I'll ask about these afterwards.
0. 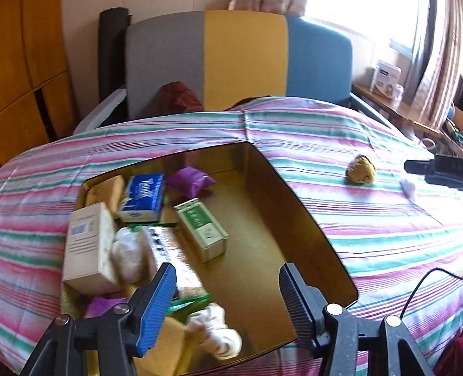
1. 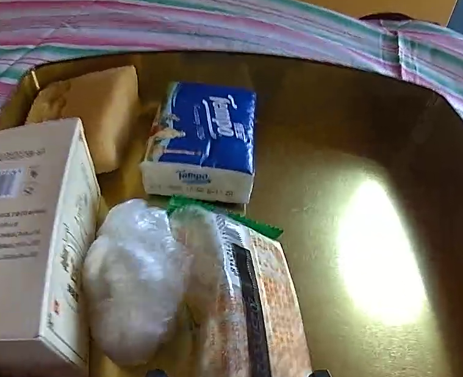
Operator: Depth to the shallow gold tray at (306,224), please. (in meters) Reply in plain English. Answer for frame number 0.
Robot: Its depth is about 0.236 metres.
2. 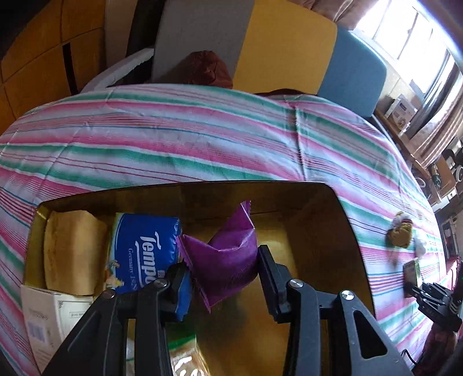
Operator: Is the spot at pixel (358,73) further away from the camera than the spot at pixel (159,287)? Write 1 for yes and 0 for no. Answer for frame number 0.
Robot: 1
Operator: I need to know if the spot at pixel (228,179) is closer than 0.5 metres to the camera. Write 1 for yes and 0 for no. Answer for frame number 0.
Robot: 1
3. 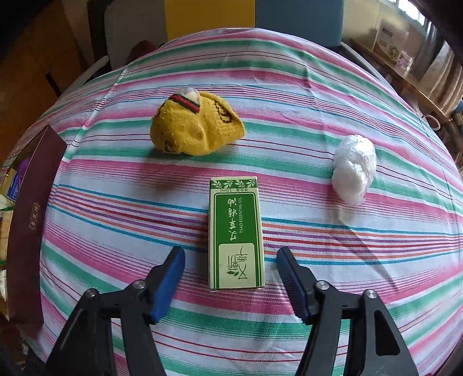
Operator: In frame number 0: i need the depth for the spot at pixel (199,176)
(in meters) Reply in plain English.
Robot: Somewhere near 0.298 metres.
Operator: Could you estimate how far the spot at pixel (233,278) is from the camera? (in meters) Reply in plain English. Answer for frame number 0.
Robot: I'd say 0.227 metres.
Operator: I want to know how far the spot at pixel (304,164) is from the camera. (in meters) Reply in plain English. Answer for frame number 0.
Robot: The depth is 0.402 metres.
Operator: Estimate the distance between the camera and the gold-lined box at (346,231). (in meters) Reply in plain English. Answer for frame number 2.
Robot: It's 0.130 metres away.
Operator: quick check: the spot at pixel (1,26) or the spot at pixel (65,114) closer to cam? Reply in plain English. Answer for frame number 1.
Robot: The spot at pixel (65,114) is nearer.
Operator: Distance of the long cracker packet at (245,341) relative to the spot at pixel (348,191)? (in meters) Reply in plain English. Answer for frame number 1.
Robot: My estimate is 0.142 metres.
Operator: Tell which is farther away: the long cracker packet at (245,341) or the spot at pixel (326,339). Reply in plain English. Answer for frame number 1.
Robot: The spot at pixel (326,339), by depth.
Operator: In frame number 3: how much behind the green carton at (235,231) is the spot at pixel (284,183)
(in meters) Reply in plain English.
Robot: Around 0.045 metres, I think.
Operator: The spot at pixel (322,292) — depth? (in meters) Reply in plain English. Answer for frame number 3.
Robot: 0.067 metres.
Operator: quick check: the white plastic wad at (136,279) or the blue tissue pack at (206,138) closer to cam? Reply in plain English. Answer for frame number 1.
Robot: The white plastic wad, I think.
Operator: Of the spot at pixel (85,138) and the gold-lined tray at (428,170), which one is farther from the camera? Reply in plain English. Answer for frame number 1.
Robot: The gold-lined tray at (428,170).
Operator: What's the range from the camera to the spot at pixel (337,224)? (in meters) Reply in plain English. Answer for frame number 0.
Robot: Somewhere near 0.291 metres.
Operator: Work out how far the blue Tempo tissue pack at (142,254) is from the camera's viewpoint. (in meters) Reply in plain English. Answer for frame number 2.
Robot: Around 0.105 metres.
